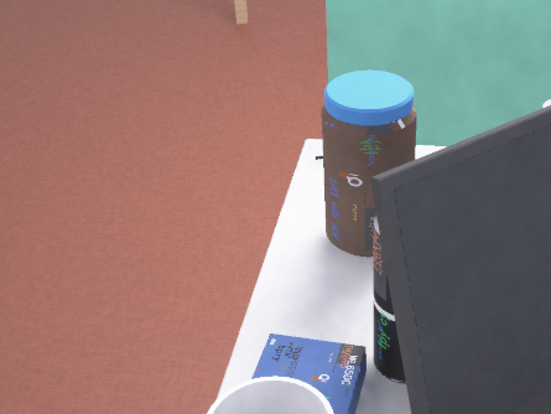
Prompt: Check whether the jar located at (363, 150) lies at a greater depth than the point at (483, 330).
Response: yes

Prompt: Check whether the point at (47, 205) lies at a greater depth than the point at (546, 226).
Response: yes

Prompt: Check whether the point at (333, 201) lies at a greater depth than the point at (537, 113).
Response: yes

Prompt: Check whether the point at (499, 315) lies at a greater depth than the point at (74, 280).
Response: no

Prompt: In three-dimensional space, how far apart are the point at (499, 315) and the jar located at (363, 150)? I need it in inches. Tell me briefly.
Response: Just about 7.6 inches.

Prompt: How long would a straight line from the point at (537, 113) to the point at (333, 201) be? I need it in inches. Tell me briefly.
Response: Best guess: 9.4 inches.

